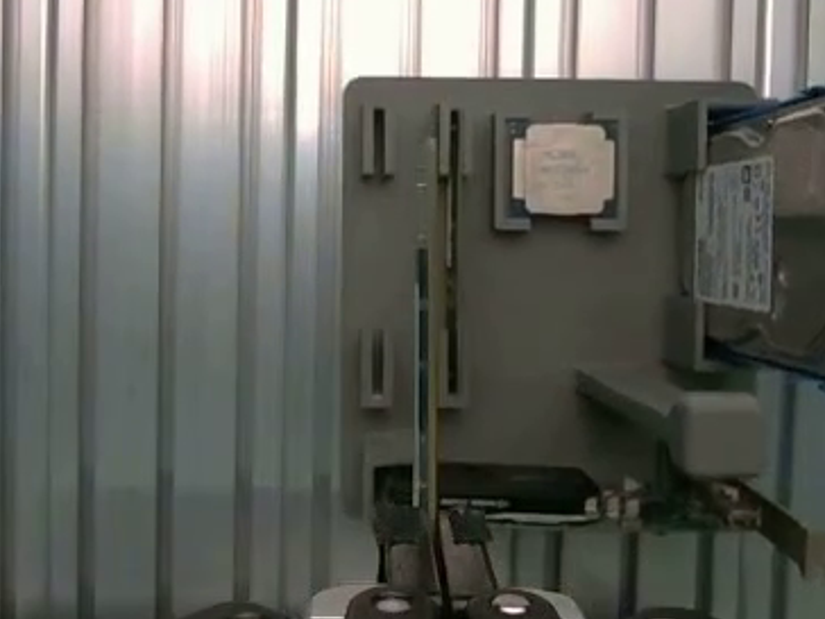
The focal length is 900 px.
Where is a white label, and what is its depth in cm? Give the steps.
Pixel: (733, 193)
Edges: (734, 162), (734, 307)
Span in the image = 307 − 162 = 145 px
Actual span ≈ 6.2 cm
Distance from the camera = focal length × actual span ÷ span in the image = 900 × 6.2 ÷ 145 = 38.5 cm
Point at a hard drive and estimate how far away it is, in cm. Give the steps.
Pixel: (803, 221)
Edges: (800, 372), (814, 89)
Span in the image = √((814 − 800)² + (372 − 89)²) = 283 px
Actual span ≈ 10.5 cm
Distance from the camera = focal length × actual span ÷ span in the image = 900 × 10.5 ÷ 283 = 33.4 cm
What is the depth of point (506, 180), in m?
0.432
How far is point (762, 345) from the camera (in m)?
0.364
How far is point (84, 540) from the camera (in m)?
0.449
